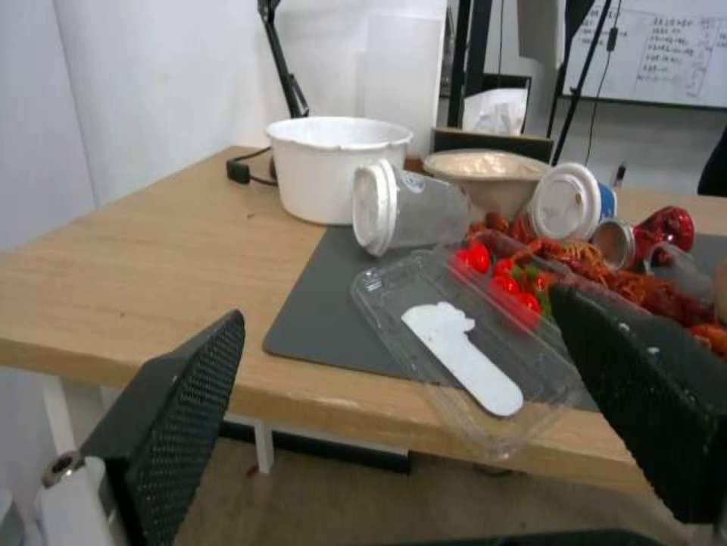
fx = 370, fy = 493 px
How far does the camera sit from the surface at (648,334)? about 3.2 in
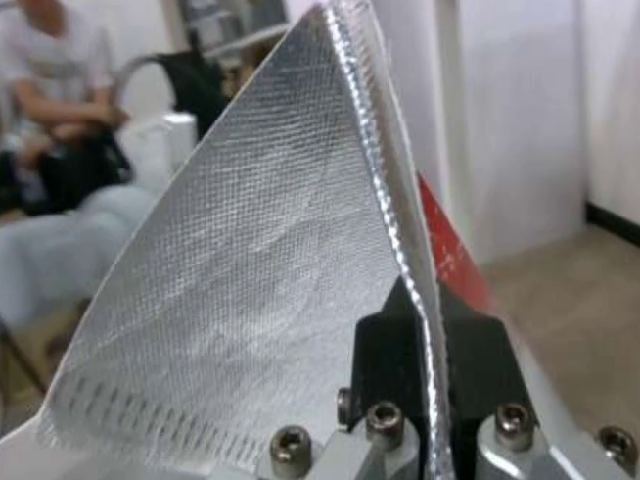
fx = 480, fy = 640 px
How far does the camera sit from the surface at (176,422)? about 7.4 in
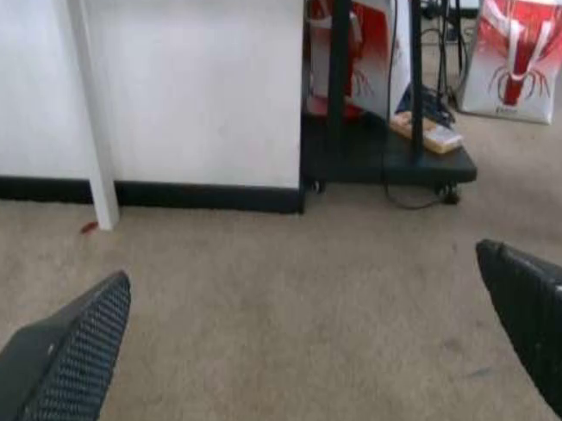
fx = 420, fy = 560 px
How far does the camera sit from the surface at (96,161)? about 33.6 in
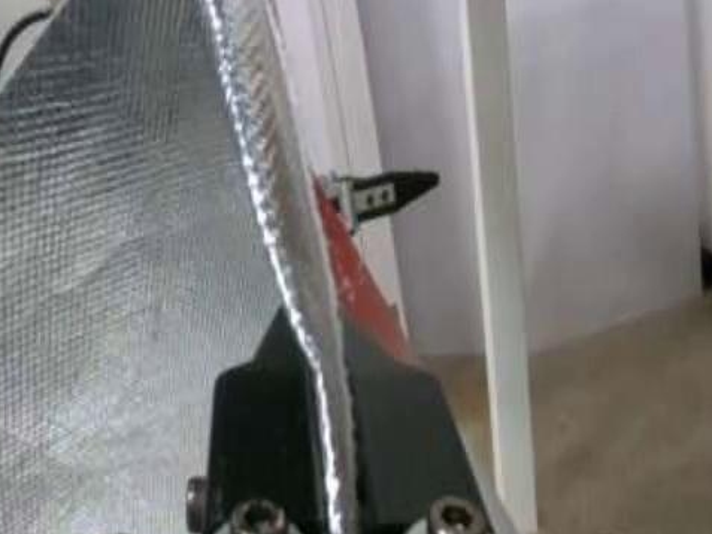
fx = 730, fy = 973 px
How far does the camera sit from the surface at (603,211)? about 57.7 in
